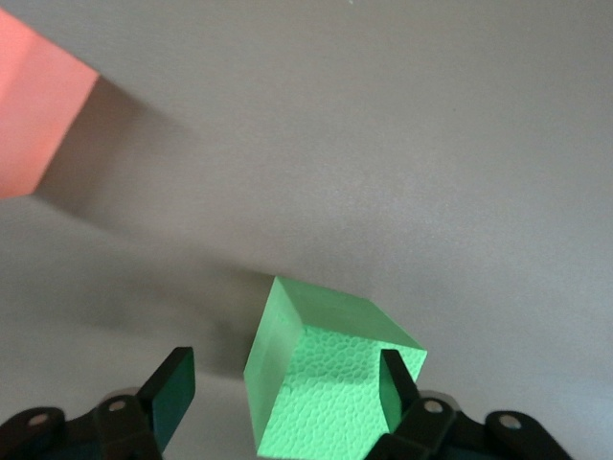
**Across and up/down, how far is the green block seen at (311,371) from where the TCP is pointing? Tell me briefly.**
The move is 0.4 inches right and 0.4 inches up.

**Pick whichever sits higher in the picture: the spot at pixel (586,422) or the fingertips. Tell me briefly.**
The fingertips are higher in the picture.

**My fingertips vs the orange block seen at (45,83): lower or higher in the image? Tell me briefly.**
In the image, the fingertips appear lower than the orange block seen at (45,83).

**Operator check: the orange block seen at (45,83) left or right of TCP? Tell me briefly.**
Pretty sure it's left.

